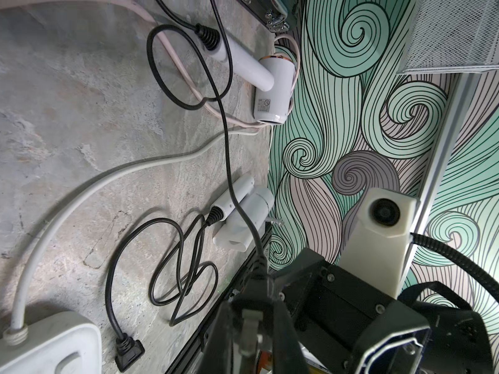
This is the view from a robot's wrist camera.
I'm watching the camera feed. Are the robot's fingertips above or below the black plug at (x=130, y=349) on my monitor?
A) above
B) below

A

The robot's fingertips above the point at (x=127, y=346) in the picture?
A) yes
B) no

A

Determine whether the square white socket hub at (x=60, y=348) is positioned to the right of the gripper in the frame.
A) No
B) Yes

A

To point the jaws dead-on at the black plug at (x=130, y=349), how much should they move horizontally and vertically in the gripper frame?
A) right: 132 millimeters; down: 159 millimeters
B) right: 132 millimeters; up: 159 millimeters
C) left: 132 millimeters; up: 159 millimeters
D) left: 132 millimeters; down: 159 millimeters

D

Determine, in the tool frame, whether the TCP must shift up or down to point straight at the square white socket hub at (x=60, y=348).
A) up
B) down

B

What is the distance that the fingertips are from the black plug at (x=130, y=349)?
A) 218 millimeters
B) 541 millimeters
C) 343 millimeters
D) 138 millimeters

A

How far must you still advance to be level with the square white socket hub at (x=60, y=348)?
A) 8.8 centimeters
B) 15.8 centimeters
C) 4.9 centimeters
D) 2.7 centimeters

D

